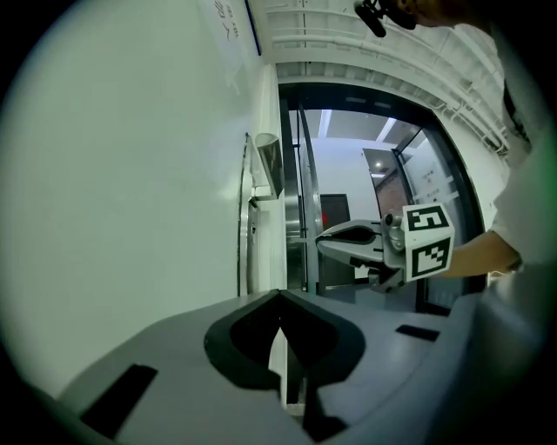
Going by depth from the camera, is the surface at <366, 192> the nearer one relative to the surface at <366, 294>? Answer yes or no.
no
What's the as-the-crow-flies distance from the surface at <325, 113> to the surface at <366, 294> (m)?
4.34 metres
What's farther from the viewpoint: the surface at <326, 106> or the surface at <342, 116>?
the surface at <342, 116>
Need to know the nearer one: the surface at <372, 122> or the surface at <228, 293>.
the surface at <228, 293>
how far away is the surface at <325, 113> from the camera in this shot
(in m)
2.75 metres
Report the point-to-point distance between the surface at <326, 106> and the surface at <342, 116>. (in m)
2.78 metres
